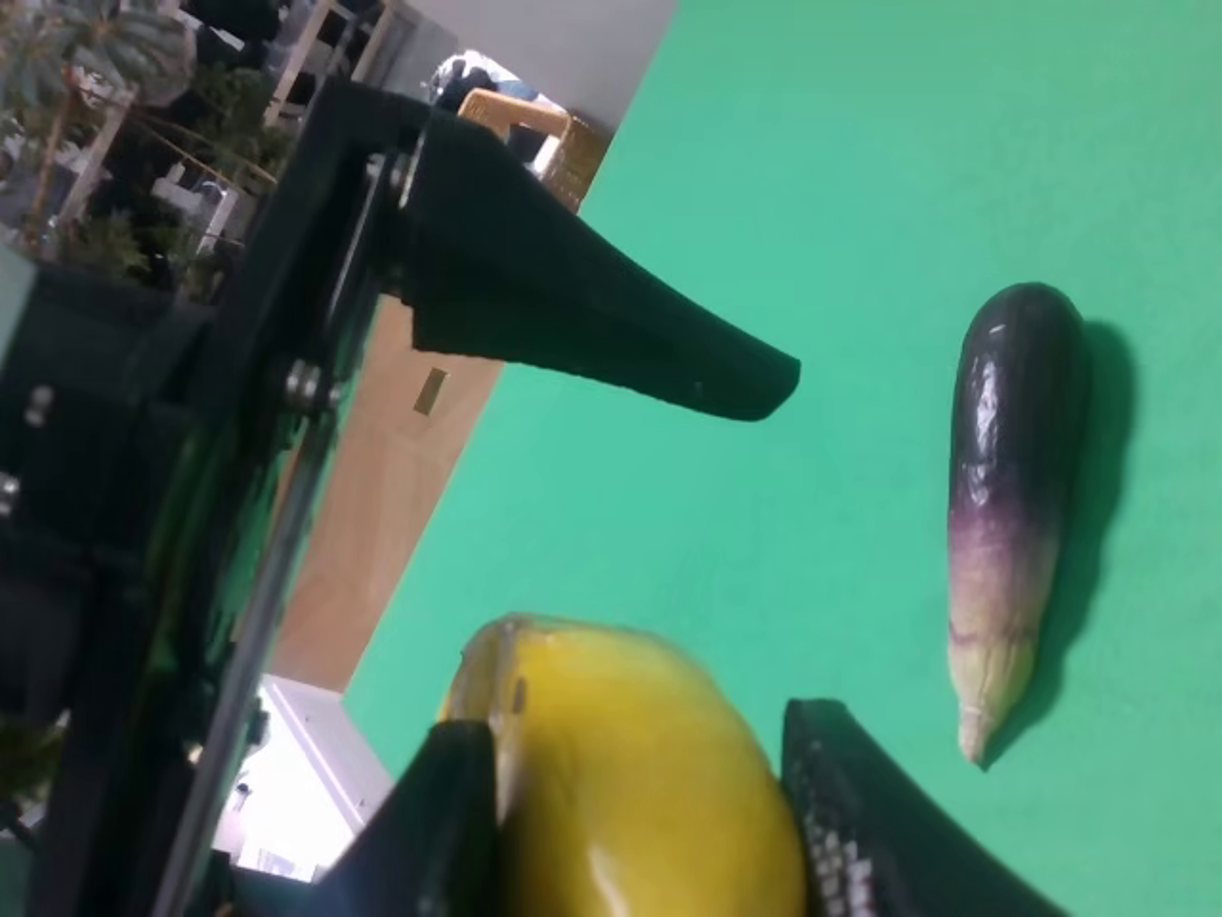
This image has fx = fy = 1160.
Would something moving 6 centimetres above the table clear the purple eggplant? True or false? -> true
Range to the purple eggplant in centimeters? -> The range from the camera to the purple eggplant is 39.3 centimetres.
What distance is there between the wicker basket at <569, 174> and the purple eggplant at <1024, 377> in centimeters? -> The distance from the wicker basket at <569, 174> to the purple eggplant at <1024, 377> is 79.5 centimetres.
